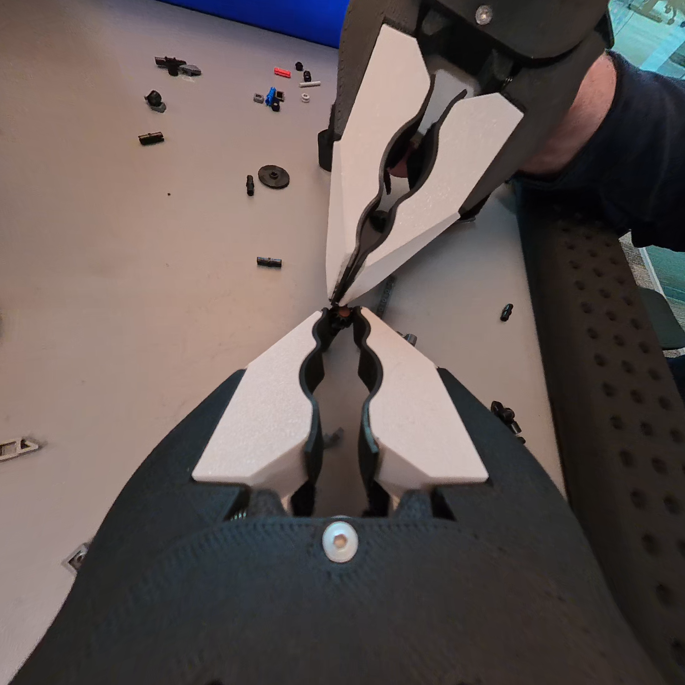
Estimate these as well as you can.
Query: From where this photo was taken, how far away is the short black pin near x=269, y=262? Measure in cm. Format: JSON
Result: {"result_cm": 18.9}
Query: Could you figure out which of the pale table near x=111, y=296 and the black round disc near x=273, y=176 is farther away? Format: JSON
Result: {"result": "black round disc"}
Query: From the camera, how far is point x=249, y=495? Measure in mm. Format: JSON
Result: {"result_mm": 62}
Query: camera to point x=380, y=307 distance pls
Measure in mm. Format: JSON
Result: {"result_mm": 195}
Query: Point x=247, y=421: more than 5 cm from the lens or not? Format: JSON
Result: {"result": true}
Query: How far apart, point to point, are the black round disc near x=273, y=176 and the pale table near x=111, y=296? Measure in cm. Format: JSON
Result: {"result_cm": 14.2}
